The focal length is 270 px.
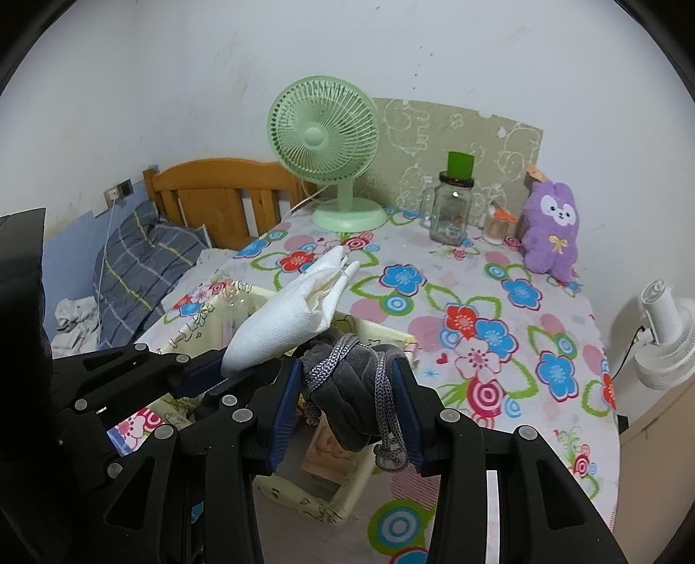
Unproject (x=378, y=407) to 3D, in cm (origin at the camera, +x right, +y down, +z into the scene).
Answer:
(1.4, 4.7, 10.6)

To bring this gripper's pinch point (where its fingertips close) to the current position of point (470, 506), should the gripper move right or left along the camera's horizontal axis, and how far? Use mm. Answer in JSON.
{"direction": "right", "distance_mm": 27}

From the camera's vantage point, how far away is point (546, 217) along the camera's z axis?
41.2 centimetres

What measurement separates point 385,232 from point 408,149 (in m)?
0.225

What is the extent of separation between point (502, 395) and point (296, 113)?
0.527 m

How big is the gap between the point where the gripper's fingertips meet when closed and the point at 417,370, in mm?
195

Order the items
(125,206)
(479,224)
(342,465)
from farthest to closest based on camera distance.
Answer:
(125,206) → (479,224) → (342,465)

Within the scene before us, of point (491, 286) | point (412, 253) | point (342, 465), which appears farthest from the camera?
point (412, 253)

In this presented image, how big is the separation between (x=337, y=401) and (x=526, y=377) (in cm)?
28.9

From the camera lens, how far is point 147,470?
1.93 inches

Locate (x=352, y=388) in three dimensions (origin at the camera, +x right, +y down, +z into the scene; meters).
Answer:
(0.003, 0.041, 0.114)

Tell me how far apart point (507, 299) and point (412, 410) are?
0.397 m

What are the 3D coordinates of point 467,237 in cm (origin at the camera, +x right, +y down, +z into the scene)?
(27.5, -13.4, 54.7)

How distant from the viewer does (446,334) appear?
0.339 metres

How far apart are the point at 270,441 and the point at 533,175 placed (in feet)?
2.135

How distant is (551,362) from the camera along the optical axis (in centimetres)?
28.6

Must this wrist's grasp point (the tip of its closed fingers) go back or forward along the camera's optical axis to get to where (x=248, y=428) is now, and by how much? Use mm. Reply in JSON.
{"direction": "back", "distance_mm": 57}

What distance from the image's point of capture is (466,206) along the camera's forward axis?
46.0 cm

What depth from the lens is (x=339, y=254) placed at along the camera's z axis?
163 millimetres

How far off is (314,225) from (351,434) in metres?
0.531

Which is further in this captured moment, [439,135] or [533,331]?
[439,135]

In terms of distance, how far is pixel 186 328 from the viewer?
0.220 metres

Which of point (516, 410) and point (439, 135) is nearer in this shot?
point (516, 410)

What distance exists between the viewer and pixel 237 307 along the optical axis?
26.9cm

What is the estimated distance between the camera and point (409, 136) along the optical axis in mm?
537

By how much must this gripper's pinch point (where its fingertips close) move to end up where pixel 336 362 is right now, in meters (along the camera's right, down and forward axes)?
(-0.005, -0.007, -0.009)
